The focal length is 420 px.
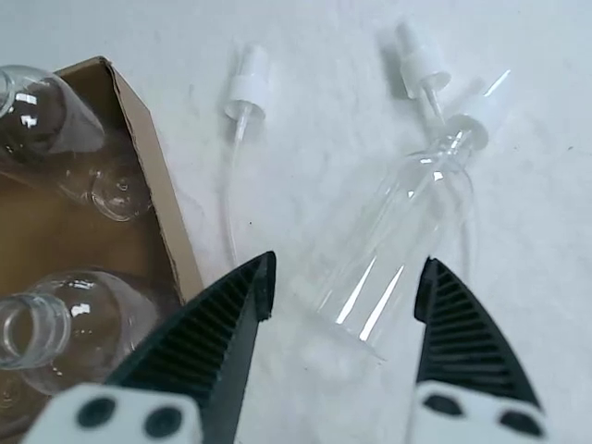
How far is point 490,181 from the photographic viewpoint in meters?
0.236

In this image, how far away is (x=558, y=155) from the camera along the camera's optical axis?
0.783 ft

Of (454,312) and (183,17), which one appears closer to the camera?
(454,312)

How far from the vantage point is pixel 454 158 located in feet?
0.780

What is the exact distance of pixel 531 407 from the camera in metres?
0.075

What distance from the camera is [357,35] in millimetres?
269

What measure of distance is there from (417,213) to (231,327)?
15.5cm

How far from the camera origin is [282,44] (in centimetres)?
27.1

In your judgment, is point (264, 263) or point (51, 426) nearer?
point (51, 426)

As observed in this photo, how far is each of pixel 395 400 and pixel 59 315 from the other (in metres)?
0.157

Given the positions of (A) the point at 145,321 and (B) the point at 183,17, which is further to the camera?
(B) the point at 183,17

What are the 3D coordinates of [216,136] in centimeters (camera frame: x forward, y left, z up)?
(25.6, 5.6, 5.3)

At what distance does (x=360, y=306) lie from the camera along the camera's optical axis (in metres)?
0.222

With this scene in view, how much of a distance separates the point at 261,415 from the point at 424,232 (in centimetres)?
12.8

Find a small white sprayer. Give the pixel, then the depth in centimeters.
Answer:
(421, 60), 23.9 centimeters

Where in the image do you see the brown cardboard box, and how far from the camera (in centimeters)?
(153, 177), 20.1 centimeters

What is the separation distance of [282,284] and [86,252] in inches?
4.42

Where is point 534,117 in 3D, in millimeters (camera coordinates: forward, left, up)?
(246, -133, 62)

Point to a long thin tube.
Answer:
(240, 126)

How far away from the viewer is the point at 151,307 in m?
0.168
